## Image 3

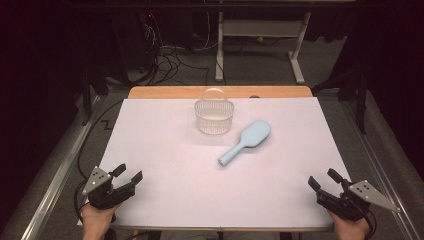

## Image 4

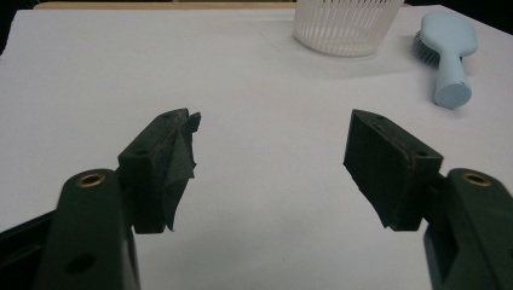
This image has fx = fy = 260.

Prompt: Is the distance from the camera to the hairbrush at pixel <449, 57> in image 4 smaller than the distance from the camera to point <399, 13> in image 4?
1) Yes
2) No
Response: 1

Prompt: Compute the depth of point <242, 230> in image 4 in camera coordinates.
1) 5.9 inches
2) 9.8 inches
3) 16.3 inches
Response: 1

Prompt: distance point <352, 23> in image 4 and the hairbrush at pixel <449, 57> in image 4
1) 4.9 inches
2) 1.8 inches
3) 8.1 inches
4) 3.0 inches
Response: 1

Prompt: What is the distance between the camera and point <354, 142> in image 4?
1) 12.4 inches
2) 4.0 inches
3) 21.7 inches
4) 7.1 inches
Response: 2

